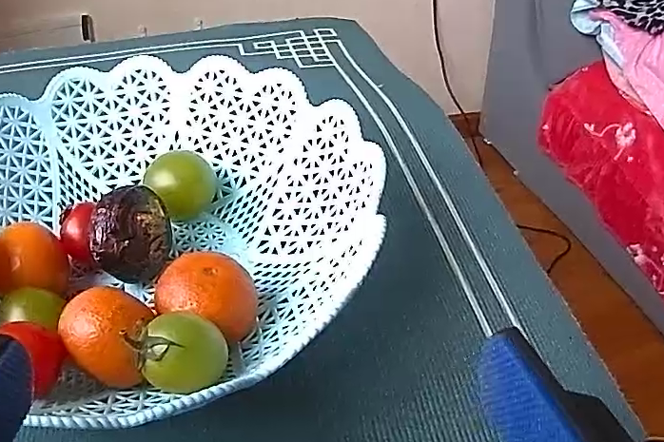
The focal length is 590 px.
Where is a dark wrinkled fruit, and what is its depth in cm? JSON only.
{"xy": [126, 229], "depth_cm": 23.2}
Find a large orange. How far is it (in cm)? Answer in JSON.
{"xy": [211, 285], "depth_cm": 20.3}
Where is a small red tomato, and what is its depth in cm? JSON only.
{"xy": [42, 345], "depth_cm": 18.3}
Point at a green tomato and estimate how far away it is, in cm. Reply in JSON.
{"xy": [185, 350], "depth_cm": 17.2}
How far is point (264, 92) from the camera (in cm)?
29.1
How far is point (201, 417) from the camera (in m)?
0.20
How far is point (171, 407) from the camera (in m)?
0.14
